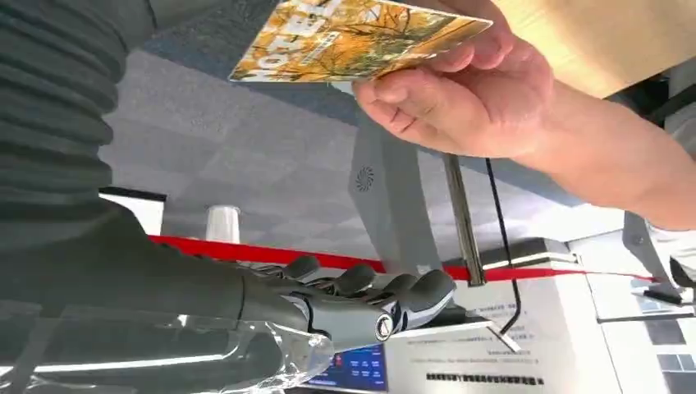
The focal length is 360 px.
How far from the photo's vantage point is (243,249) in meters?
0.843

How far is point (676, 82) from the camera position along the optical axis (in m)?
0.737

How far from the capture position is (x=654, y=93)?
788 mm

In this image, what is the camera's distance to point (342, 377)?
581.0cm

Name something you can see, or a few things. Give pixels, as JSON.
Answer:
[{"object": "card", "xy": [353, 37]}]

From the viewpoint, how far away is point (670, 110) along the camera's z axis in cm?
71.7
